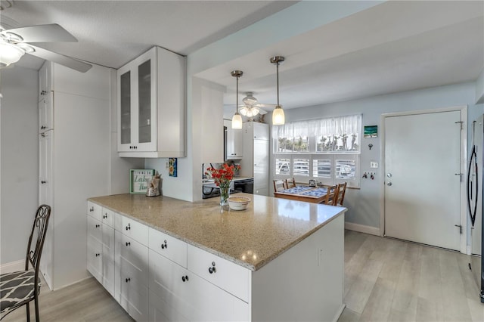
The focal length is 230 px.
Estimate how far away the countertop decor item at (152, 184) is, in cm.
267.2
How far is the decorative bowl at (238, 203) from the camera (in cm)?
198.3
